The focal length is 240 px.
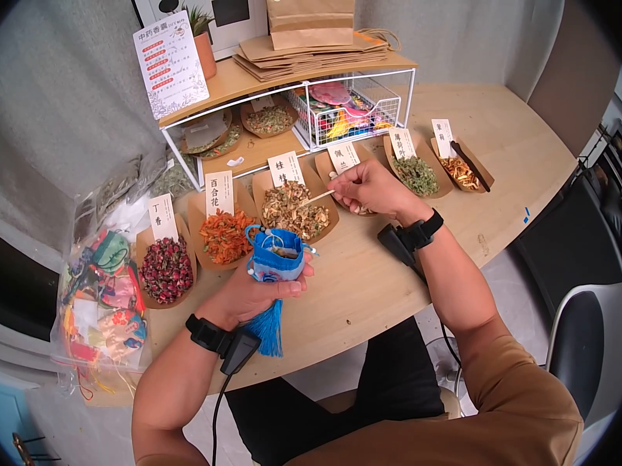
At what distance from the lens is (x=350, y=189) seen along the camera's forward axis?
34.0cm

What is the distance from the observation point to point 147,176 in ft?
1.348

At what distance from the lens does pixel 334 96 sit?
1.574ft

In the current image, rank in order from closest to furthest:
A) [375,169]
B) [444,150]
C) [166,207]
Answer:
[375,169] → [166,207] → [444,150]

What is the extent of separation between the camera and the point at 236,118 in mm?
529

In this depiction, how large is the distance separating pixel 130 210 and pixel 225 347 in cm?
37.6

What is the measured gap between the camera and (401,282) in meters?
0.358

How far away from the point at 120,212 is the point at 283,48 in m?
0.490

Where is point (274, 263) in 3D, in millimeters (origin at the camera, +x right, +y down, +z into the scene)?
(-41, 35, 270)

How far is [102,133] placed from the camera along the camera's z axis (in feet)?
1.205

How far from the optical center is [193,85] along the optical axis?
0.291 metres

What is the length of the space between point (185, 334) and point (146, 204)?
1.073 feet

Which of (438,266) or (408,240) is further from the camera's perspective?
(408,240)

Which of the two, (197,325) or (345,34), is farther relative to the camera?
(345,34)

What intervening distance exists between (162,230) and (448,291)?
49.3 centimetres

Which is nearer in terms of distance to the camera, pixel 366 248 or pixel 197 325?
pixel 197 325

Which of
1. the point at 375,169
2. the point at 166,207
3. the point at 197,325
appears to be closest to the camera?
the point at 197,325

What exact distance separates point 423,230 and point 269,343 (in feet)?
0.884

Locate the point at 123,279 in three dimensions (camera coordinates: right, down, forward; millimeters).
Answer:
(-351, 89, 341)

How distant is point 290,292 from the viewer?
0.290m

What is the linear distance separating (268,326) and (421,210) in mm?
270

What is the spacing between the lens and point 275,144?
0.477 metres

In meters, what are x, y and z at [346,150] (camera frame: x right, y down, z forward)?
(0.073, -0.167, 0.458)
